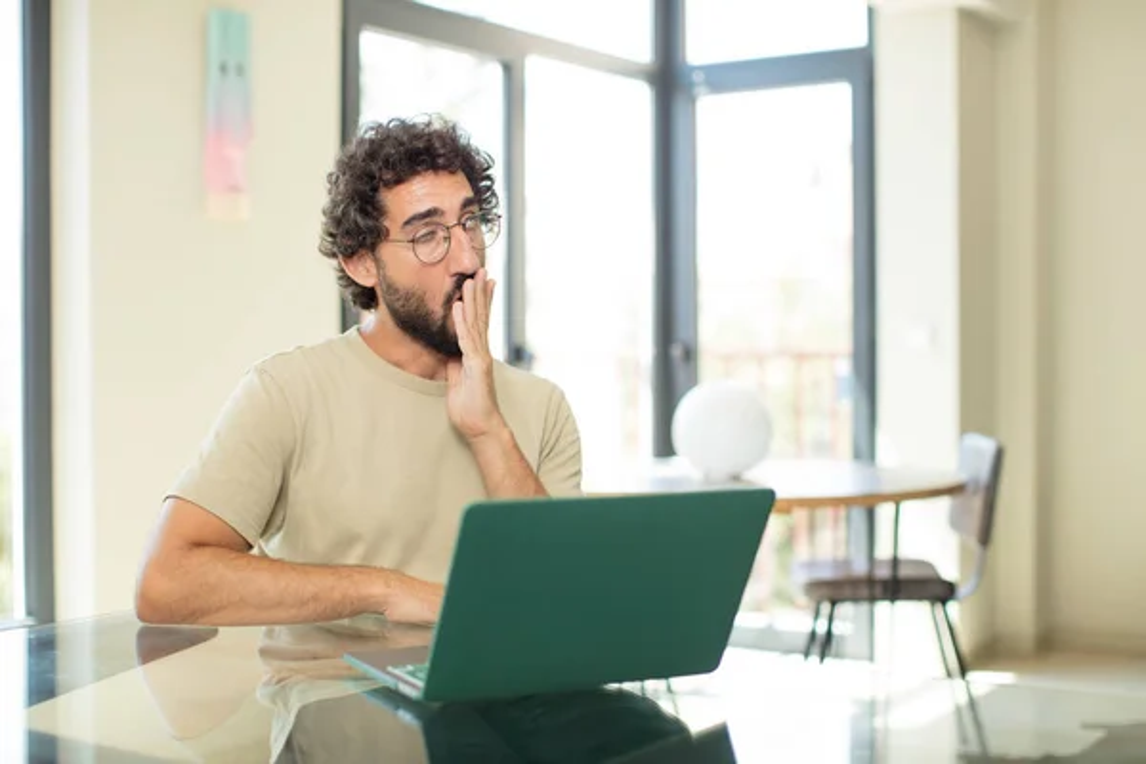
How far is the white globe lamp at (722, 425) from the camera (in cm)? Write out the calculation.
Edge pixels: (671, 431), (772, 431)
Actual size: about 26.7 cm
Size in pixels = 772 - 671 = 101 px
Focal length: about 1540 px
Depth = focal length * actual size / size in pixels = 1540 * 26.7 / 101 = 407.1 cm
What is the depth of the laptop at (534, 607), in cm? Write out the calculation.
Edge pixels: (345, 656), (731, 632)
Actual size: about 33.5 cm
Size in pixels = sqrt((731 - 345)^2 + (656 - 632)^2) = 387 px
Depth = focal length * actual size / size in pixels = 1540 * 33.5 / 387 = 133.3 cm
